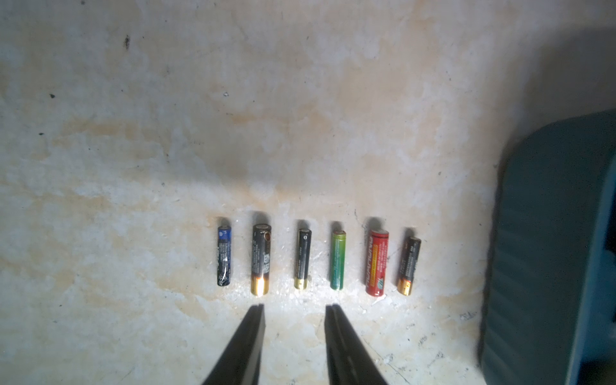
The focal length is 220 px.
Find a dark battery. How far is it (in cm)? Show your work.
Location: (261, 230)
Opposite edges: (259, 296), (262, 223)
Size in pixels = sqrt((262 - 259)**2 + (296 - 223)**2) = 73 px
Real size ~ 5.1 cm
Depth = focal length * real size / size in pixels = 220 * 5.1 / 73 = 15.4 cm
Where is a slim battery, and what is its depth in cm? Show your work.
Location: (304, 233)
Opposite edges: (300, 289), (305, 228)
Size in pixels = sqrt((305 - 300)**2 + (289 - 228)**2) = 61 px
Real size ~ 4.4 cm
Depth = focal length * real size / size in pixels = 220 * 4.4 / 61 = 15.9 cm
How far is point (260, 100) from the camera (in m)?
0.154
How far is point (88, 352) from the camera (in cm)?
17.4
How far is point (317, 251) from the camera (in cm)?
17.1
